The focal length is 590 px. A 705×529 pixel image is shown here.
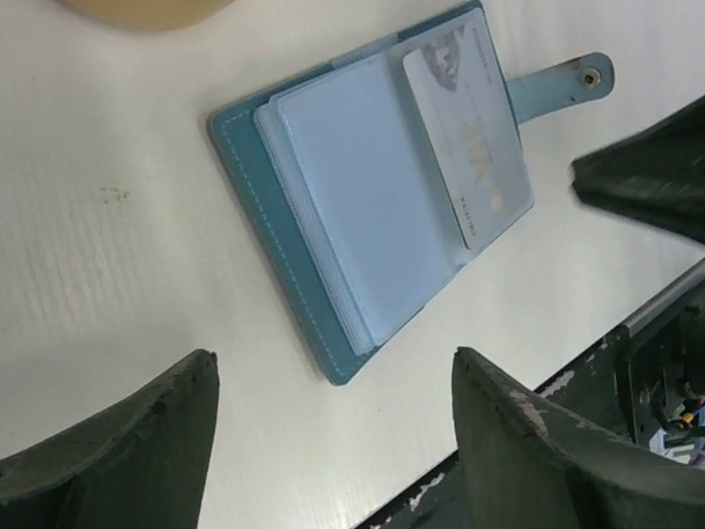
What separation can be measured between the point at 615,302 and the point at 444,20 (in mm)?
223

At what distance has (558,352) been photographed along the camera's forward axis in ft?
1.084

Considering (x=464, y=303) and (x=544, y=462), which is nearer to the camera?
(x=544, y=462)

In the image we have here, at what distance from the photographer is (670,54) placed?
441 mm

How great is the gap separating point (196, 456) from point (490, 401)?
0.063 metres

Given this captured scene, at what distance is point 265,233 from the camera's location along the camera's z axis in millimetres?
193

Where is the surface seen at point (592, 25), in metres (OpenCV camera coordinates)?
(0.143, -0.143, 0.357)

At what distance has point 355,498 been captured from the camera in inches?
8.85

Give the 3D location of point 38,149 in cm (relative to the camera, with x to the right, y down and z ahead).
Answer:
(-8.2, -3.0, 15.1)

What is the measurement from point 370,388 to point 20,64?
15.9cm

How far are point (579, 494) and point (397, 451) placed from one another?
0.179 m

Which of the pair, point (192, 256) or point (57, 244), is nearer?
point (57, 244)

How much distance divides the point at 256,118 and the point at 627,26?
0.312 metres

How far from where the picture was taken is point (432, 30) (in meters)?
0.245

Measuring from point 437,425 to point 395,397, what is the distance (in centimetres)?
3.2

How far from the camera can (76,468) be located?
0.243 feet

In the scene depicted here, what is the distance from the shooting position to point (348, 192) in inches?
8.23

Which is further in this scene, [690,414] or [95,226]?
[690,414]

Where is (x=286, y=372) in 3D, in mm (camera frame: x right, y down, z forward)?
(-23, 38, 203)

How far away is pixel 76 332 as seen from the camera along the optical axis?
0.156 metres

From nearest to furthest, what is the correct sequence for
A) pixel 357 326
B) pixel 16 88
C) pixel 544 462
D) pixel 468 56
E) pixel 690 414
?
pixel 544 462
pixel 16 88
pixel 357 326
pixel 468 56
pixel 690 414

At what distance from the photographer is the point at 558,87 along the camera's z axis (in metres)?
0.289

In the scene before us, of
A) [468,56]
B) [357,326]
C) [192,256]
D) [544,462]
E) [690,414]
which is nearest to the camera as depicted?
[544,462]
